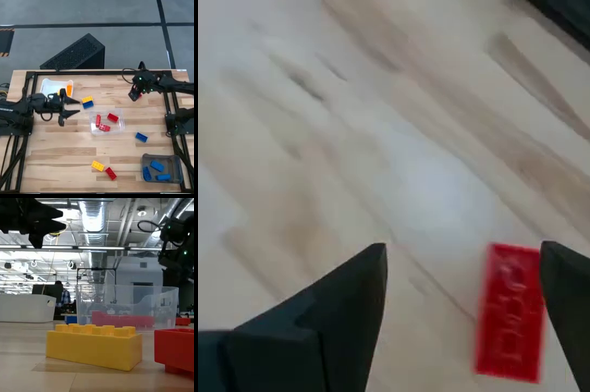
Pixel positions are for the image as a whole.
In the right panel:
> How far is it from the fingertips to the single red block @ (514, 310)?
The gap from the gripper tips to the single red block @ (514, 310) is around 8.6 centimeters.
